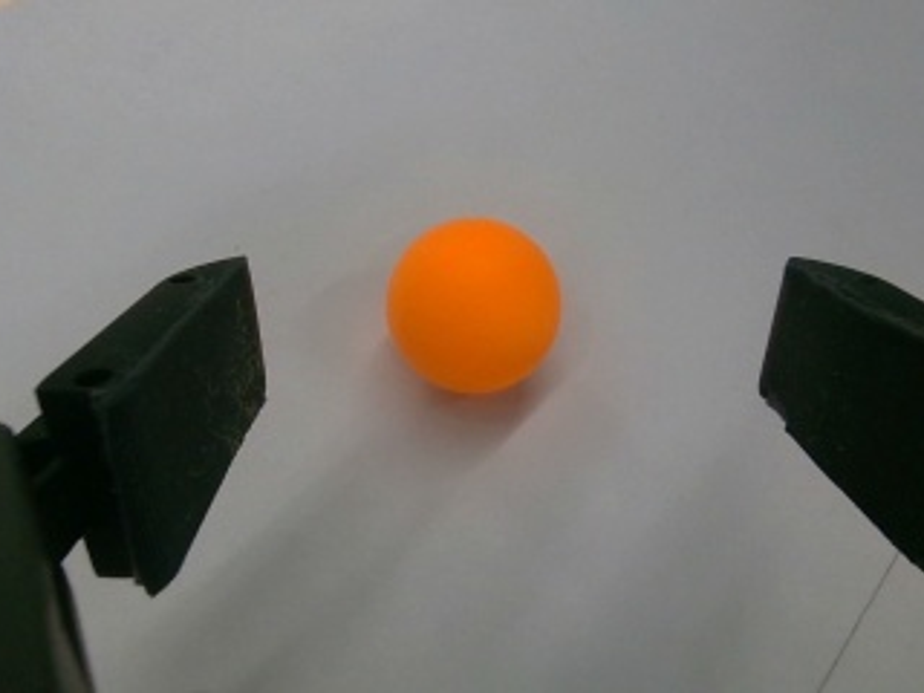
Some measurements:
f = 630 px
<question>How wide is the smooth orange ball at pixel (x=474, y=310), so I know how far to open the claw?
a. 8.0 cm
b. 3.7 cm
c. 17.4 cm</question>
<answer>b.</answer>
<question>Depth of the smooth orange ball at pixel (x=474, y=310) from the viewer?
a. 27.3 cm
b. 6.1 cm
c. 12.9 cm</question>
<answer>c.</answer>
